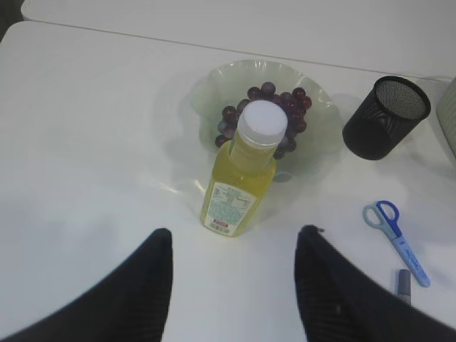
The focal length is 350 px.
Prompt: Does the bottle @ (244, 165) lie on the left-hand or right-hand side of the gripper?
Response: right

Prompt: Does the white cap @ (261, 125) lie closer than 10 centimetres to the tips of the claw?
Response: no

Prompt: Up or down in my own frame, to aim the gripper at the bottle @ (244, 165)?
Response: down

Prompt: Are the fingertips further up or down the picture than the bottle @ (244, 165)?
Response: down

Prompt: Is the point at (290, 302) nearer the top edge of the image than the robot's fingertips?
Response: no

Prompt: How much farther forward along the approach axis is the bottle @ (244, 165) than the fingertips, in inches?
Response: 7.8 inches

